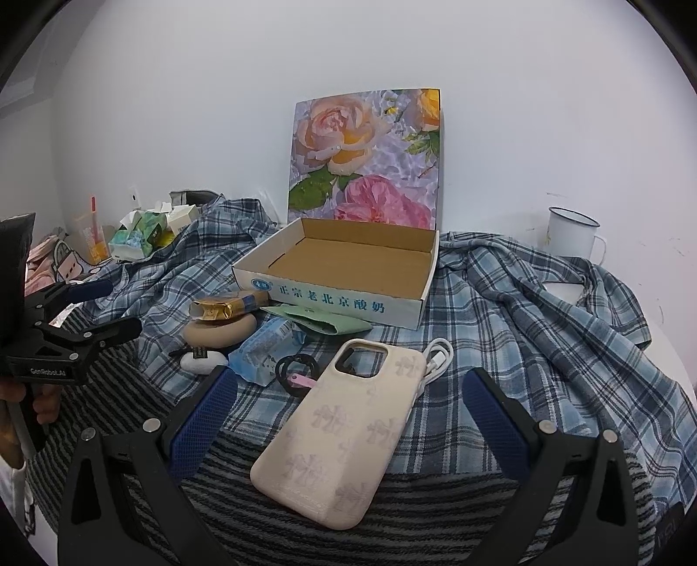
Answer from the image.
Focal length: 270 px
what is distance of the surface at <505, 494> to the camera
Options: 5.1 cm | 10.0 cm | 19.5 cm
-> 10.0 cm
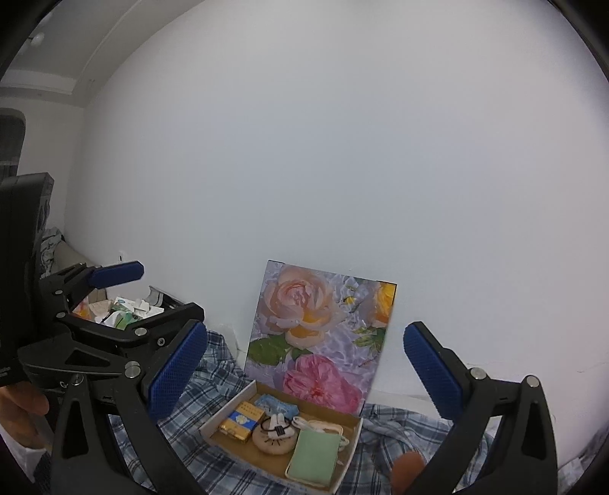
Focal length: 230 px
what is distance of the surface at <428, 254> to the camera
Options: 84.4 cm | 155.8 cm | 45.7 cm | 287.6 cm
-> 45.7 cm
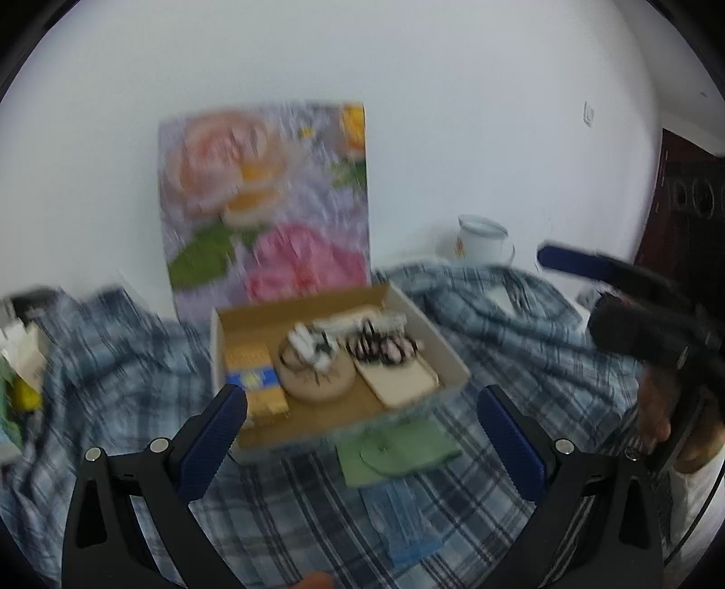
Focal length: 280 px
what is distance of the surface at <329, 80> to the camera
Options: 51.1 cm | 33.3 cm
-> 33.3 cm
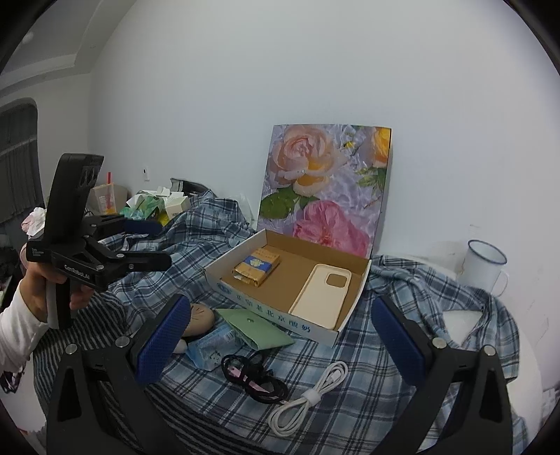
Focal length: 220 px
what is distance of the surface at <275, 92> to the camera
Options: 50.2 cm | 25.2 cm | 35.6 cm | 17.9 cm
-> 50.2 cm
